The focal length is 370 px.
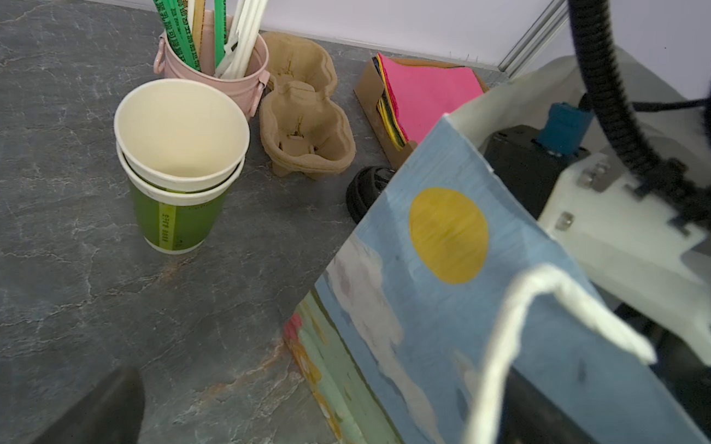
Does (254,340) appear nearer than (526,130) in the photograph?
No

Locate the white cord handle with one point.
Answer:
(496, 366)

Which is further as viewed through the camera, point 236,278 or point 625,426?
point 236,278

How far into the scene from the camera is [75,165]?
1.023 feet

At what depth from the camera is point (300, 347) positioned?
30.7cm

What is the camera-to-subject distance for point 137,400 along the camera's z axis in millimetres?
94

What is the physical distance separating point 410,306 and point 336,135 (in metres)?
0.274

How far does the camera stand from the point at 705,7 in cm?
60.0

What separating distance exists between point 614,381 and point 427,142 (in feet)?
0.293

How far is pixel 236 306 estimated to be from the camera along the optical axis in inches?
12.68

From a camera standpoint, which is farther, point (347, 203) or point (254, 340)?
point (347, 203)

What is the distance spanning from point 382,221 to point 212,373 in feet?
0.666

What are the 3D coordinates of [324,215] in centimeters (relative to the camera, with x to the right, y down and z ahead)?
(-3.6, -0.8, 41.4)

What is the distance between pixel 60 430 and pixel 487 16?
0.838m

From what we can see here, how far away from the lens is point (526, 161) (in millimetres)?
156

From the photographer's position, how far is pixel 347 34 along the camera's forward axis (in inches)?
25.24

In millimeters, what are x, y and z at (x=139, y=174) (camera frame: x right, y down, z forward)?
(-142, -29, 223)

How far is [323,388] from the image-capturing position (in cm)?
29.8
